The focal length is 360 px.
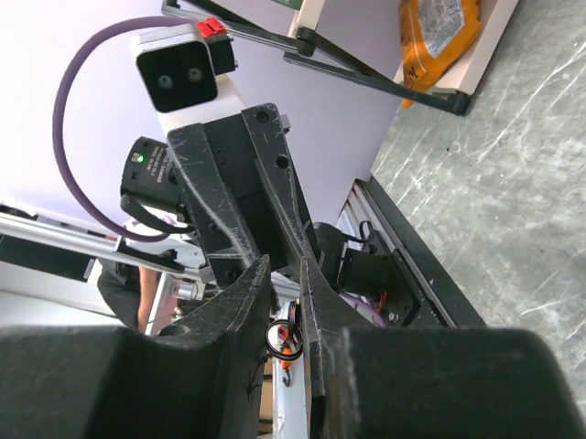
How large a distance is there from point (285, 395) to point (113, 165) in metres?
0.627

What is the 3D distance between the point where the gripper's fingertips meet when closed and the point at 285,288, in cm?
72.2

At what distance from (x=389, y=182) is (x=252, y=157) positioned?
0.437m

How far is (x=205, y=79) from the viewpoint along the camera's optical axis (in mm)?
222

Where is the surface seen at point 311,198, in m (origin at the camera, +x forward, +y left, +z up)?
(0.786, -0.026, 0.041)

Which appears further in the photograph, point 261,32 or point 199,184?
point 261,32

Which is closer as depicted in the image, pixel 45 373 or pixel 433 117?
pixel 45 373

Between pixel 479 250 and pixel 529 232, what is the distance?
0.060 meters

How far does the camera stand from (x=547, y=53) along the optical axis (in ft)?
1.132

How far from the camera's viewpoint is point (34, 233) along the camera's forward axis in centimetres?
73.1

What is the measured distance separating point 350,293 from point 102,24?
0.605 meters

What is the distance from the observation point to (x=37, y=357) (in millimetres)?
32

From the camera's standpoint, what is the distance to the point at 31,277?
2.825m

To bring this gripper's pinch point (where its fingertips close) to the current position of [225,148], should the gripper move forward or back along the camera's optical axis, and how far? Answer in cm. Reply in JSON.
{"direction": "forward", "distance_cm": 6.9}

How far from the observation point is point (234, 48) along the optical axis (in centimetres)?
64.5

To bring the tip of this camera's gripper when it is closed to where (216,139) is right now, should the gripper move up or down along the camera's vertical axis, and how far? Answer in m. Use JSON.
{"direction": "up", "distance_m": 0.066}

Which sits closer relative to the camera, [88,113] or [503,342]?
[503,342]

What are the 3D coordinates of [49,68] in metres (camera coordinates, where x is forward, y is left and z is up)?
(0.631, 0.443, 0.266)

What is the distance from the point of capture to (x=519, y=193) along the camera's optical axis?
0.329 meters

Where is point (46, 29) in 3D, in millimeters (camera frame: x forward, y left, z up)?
(604, 430, 319)

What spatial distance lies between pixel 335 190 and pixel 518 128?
0.449 m

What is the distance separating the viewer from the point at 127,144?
0.705 metres

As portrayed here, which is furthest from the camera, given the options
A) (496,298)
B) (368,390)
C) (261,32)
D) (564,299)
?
(261,32)

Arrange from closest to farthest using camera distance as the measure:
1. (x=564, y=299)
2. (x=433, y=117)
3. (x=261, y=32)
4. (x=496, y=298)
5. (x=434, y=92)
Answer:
(x=564, y=299), (x=496, y=298), (x=261, y=32), (x=434, y=92), (x=433, y=117)

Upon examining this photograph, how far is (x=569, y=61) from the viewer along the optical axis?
12.45 inches

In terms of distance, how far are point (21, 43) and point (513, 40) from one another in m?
0.753

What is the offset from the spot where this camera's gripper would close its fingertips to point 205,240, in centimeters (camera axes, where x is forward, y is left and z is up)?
(5.8, 4.9, 0.5)
